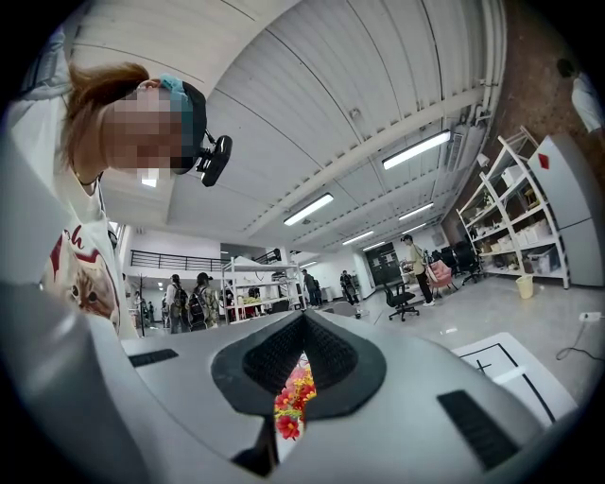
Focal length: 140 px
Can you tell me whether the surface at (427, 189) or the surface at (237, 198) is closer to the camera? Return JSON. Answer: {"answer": "surface at (237, 198)"}
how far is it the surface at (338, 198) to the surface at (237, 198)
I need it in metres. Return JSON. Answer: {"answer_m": 2.3}
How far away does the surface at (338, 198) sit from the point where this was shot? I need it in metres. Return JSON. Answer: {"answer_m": 3.3}
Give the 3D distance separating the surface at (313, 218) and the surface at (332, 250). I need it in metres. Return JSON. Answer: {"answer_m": 1.6}
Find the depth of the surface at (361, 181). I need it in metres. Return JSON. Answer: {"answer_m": 2.9}
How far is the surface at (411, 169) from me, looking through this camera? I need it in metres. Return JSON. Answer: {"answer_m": 2.6}
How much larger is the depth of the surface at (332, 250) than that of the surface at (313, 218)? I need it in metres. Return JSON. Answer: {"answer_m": 1.0}
